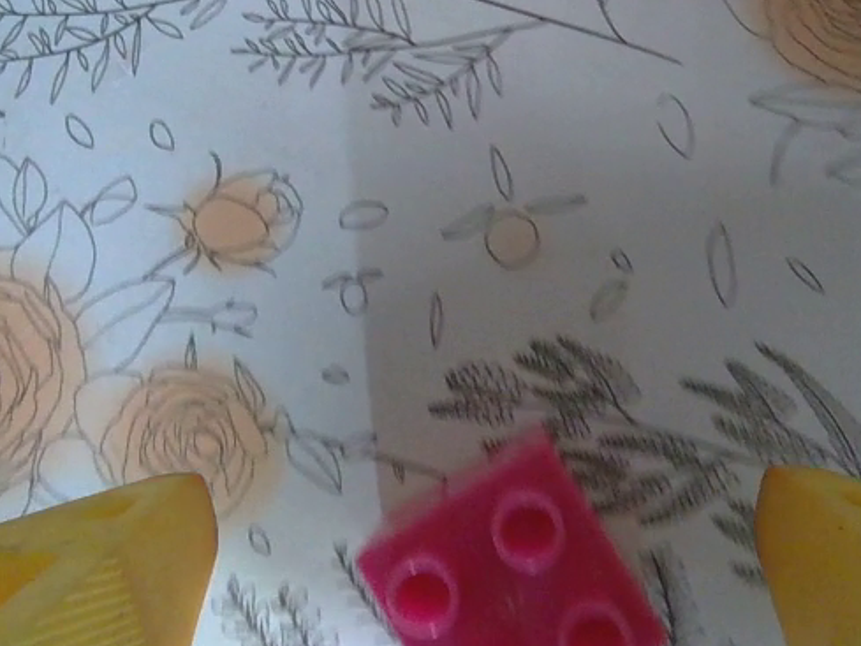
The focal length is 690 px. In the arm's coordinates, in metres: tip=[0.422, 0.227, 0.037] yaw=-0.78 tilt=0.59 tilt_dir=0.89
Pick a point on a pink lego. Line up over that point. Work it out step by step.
Pink lego: pixel (500, 572)
Spot straight below the gripper: (485, 504)
Gap right in the image ≈ 0.002 m
Gap up in the image ≈ -0.008 m
Image right, in the arm's axes = (cos(yaw), sin(yaw)) = (cos(-0.78), sin(-0.78)) = (0.711, -0.703)
Image up, in the arm's axes = (-sin(yaw), cos(yaw)) = (0.703, 0.711)
Move = gap right × image right + gap up × image up = 0.002 × (0.711, -0.703) + (-0.008) × (0.703, 0.711) = (-0.004, -0.007) m
Goal = tip + move = (0.422, 0.227) + (-0.004, -0.007) = (0.418, 0.220) m
Length of the move = √((-0.004)² + (-0.007)²) = 0.008 m
Lined up before the move (within 0.02 m)? 0.008 < 0.02, so yes
